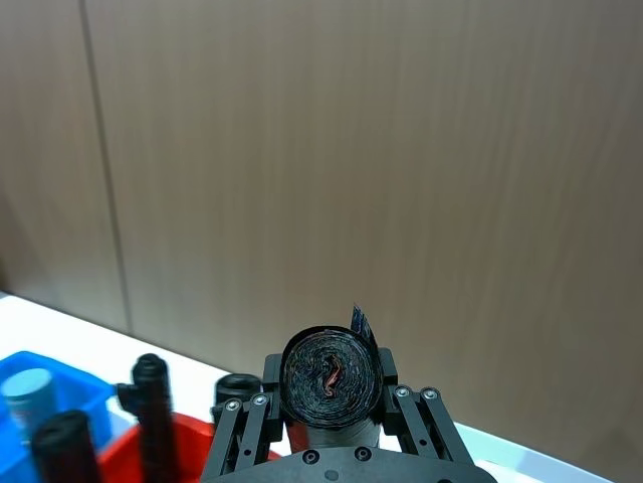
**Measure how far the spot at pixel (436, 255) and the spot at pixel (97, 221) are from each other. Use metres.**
The 3D distance between the spot at pixel (436, 255) and the spot at pixel (97, 221) comes to 0.536 m.

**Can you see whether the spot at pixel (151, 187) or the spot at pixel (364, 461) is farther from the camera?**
From the camera's viewpoint, the farther of the spot at pixel (151, 187) and the spot at pixel (364, 461) is the spot at pixel (151, 187).

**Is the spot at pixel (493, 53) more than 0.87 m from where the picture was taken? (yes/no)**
No

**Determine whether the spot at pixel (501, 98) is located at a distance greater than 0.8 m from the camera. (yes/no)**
No

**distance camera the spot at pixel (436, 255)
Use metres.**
The depth of the spot at pixel (436, 255) is 0.443 m.

